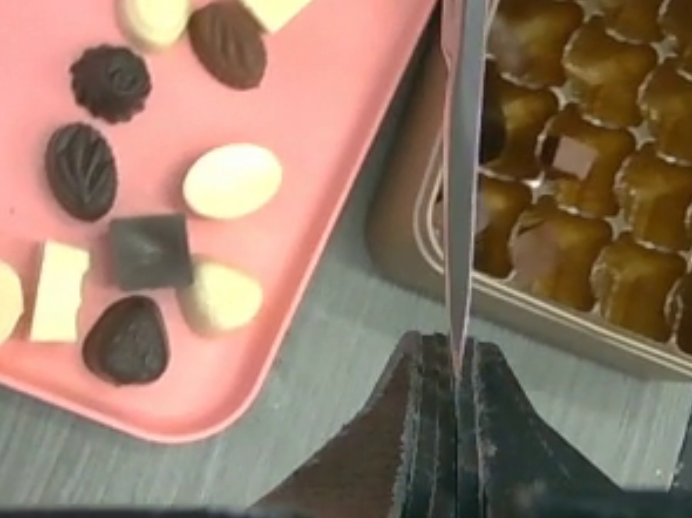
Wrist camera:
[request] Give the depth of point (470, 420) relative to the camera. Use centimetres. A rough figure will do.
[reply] 10 centimetres
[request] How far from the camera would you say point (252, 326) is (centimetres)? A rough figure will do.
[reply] 37 centimetres
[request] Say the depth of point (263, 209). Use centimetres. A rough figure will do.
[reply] 38 centimetres
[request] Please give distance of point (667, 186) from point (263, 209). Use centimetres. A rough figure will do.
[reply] 18 centimetres
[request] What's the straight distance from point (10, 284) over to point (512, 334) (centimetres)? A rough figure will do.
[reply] 21 centimetres
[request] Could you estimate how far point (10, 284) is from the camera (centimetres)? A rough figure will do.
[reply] 33 centimetres
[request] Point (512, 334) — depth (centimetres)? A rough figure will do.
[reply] 42 centimetres
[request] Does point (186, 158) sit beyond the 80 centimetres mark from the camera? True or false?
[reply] false
